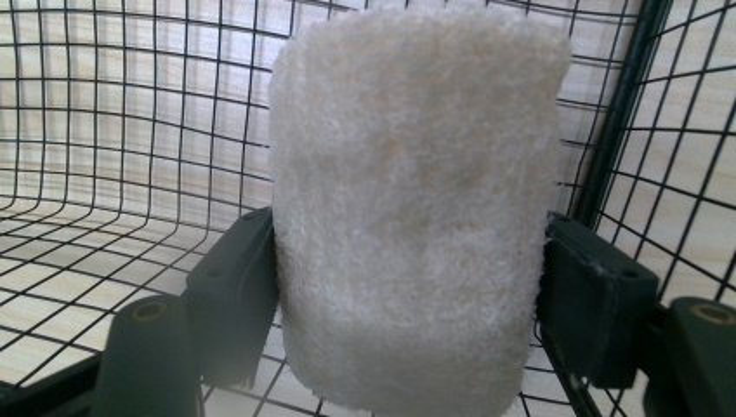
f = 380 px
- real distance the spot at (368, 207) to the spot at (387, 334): 1.0 inches.
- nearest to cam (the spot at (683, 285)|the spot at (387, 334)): The spot at (387, 334).
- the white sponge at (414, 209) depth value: 2.4 inches.
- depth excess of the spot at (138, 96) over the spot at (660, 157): 1.1 inches.
